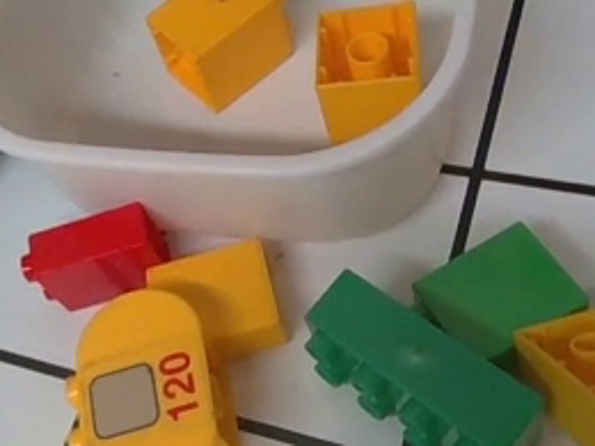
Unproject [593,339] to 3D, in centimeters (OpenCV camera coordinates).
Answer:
(7.7, 3.0, 24.5)

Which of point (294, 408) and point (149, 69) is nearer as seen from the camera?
point (294, 408)

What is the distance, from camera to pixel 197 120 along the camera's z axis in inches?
13.16

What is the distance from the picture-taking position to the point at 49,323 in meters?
0.303

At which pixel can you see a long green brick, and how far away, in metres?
(422, 378), 0.238 metres

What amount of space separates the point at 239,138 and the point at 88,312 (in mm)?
82

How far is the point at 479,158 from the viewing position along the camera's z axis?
1.003 ft

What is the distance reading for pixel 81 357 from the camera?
10.20 inches

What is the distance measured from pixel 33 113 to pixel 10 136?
0.051m

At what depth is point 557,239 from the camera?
0.939ft

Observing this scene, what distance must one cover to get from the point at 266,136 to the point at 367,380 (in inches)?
4.37

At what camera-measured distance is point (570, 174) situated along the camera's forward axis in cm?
29.7

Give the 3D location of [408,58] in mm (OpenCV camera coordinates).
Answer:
(34, -51, 282)

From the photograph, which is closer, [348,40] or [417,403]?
[417,403]

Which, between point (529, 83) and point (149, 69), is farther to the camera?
point (149, 69)

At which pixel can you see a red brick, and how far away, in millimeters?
(94, 255), 276 millimeters

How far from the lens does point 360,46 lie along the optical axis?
0.287 meters

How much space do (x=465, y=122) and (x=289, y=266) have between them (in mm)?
79

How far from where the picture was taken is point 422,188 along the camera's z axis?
0.938 feet
